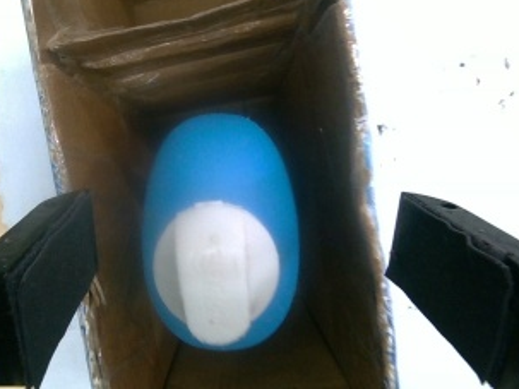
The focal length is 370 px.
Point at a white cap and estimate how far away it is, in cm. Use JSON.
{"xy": [216, 256], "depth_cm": 8.8}
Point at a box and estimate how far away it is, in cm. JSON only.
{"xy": [163, 50], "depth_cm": 15.2}
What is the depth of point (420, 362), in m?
0.28
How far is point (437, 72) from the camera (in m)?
0.28
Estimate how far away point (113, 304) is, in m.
0.15
